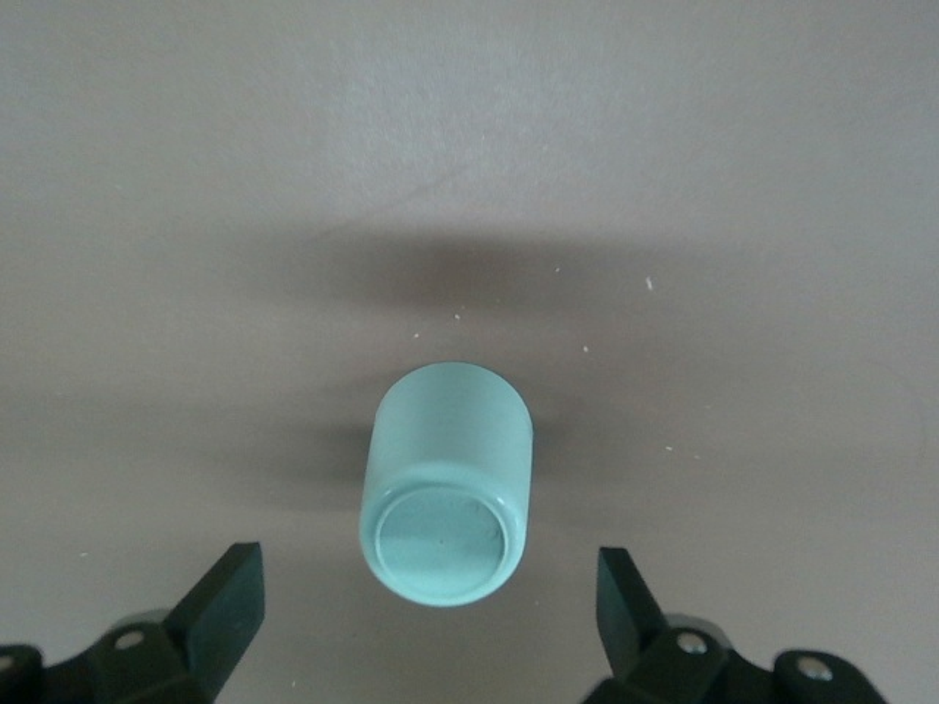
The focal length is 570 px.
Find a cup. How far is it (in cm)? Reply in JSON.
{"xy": [448, 484], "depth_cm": 18.3}
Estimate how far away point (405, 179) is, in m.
0.236
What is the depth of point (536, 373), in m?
0.260
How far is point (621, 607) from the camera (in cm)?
12.2
